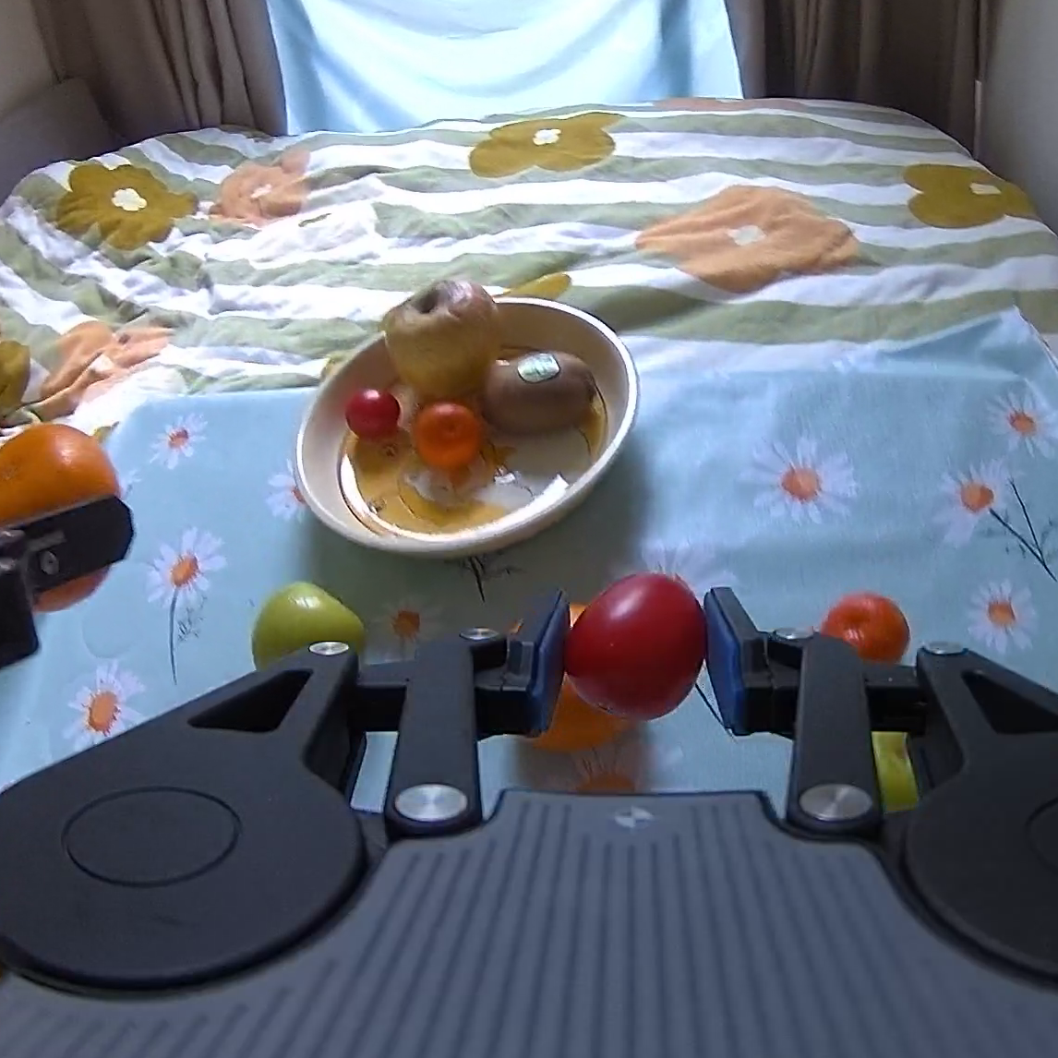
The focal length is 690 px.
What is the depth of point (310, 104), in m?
1.489
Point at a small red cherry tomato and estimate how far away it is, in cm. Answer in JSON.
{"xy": [371, 414], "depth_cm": 38.5}
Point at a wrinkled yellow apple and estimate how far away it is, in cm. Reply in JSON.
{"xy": [441, 333], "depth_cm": 37.4}
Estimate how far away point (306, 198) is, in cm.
110.0
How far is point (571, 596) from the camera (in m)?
0.321
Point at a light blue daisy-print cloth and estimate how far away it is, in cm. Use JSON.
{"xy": [853, 426], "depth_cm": 38.2}
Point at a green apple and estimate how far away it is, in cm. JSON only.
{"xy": [304, 621], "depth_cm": 26.5}
